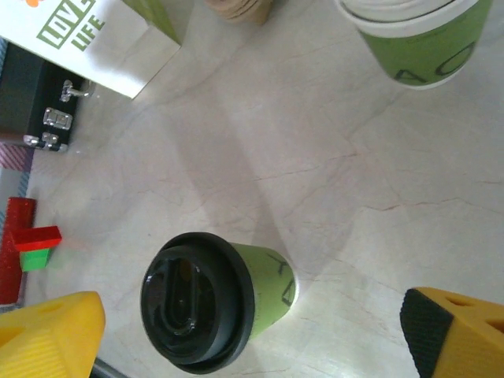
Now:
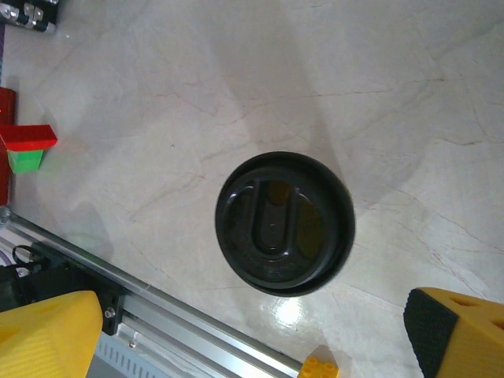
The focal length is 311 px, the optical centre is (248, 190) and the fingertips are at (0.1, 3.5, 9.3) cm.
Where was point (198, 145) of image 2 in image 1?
[168, 232]
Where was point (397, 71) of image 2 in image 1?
[318, 151]
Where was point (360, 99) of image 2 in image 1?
[293, 179]
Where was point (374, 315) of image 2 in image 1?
out of view
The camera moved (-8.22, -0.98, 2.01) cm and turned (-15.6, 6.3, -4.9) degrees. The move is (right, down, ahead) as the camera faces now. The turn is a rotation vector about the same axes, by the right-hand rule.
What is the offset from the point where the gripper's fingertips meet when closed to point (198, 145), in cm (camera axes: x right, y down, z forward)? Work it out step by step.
Same point in image 1: (168, 232)
Lens distortion: small
Without the rotation = (168, 232) rotated by (15.6, -6.3, 4.9) degrees = (130, 138)
Parallax in x = 130 - 198 = -68 px
Pixels from centre = 130 - 248 = -118 px
Depth = (focal length * move right - pixels from centre * move ahead) / parallax = (311 * (-8.22) - (-118) * 2.01) / (-68) = (-2556.42 - (-237.18)) / (-68) = -2319.24 / (-68) = 34.1 cm
Right of the camera = (x - centre x) * depth / focal length = (198 - 248) * 34.1 / 311 = -5.5 cm
Down from the camera = (y - centre y) * depth / focal length = (145 - 190) * 34.1 / 311 = -4.9 cm
From the fingertips = (right, down, depth) - fingertips = (-5.5, -4.9, 34.1) - (0.1, 3.5, 9.3) = (-5.6, -8.4, 24.8) cm
Would the fingertips close on that exact spot? no
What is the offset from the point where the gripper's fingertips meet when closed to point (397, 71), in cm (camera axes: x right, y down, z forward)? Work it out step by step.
Same point in image 1: (318, 151)
Lens distortion: small
Without the rotation = (318, 151) rotated by (15.6, -6.3, 4.9) degrees = (293, 67)
Parallax in x = 293 - 397 = -104 px
Pixels from centre = 293 - 248 = 45 px
Depth = (focal length * move right - pixels from centre * move ahead) / parallax = (311 * (-8.22) - 45 * 2.01) / (-104) = (-2556.42 - 90.45) / (-104) = -2646.87 / (-104) = 25.5 cm
Right of the camera ~ 12.4 cm
Down from the camera ~ -9.9 cm
From the fingertips = (right, down, depth) - fingertips = (12.4, -9.9, 25.5) - (0.1, 3.5, 9.3) = (12.3, -13.4, 16.2) cm
Would the fingertips close on that exact spot? no
